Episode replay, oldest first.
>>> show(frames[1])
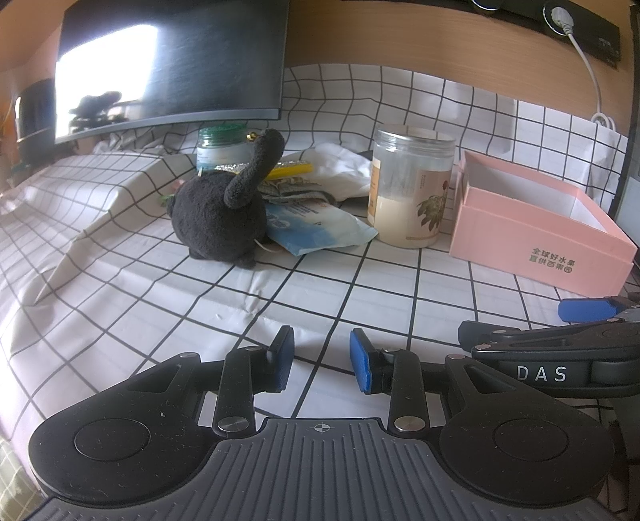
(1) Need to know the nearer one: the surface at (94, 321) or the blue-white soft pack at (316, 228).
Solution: The surface at (94, 321).
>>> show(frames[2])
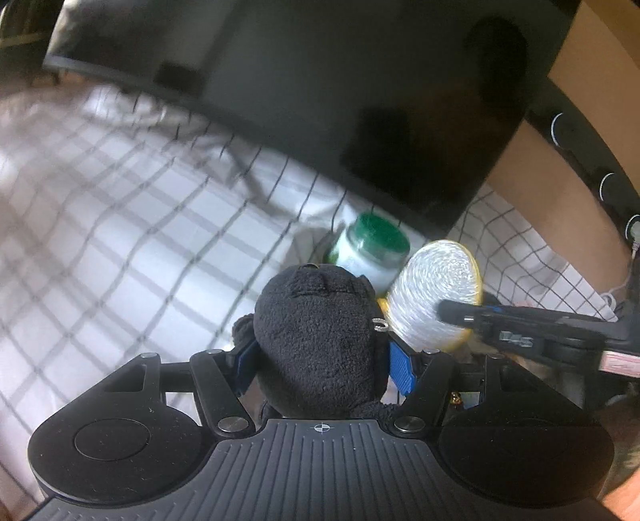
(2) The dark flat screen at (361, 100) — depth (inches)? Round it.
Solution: 11 inches.
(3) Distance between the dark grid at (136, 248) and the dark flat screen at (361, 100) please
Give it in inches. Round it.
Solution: 10 inches.
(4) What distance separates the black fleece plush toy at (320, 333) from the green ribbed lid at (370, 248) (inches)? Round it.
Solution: 7 inches.
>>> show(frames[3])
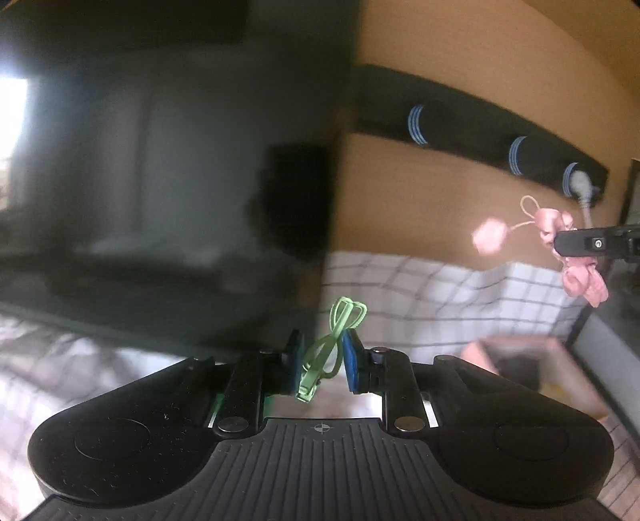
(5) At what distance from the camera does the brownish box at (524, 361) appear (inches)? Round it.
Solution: 13 inches.
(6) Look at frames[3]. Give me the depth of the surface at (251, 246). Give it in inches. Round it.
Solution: 9 inches.
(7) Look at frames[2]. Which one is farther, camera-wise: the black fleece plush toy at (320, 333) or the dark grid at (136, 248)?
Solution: The dark grid.
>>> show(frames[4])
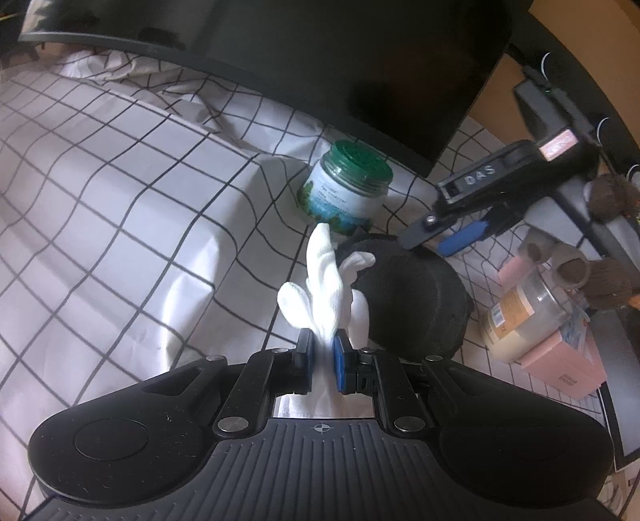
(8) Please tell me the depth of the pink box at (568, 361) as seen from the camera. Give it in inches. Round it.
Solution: 11 inches.
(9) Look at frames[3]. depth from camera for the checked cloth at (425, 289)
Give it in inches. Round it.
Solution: 15 inches.
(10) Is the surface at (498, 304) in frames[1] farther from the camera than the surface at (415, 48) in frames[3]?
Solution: No.
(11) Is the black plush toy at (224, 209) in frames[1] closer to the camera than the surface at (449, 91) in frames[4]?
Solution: Yes.
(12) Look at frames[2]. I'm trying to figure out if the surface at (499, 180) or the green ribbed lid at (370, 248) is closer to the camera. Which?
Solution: The green ribbed lid at (370, 248).
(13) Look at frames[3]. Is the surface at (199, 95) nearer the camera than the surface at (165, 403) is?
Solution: No.
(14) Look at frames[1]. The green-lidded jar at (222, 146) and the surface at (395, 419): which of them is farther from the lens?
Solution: The green-lidded jar at (222, 146).
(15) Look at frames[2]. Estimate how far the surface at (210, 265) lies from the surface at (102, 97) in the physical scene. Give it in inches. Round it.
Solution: 16 inches.
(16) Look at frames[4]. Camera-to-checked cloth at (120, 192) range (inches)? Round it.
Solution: 7 inches.
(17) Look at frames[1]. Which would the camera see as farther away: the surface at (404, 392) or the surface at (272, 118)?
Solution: The surface at (272, 118).
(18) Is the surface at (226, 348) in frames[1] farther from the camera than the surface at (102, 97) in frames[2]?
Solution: No.
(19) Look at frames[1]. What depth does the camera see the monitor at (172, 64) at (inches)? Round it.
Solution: 14 inches.
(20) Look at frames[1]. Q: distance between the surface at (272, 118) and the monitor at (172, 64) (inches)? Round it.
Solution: 9 inches.
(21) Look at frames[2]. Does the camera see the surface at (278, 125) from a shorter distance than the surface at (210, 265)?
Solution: No.
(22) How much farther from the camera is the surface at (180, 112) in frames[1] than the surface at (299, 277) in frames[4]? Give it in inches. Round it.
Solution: 6 inches.
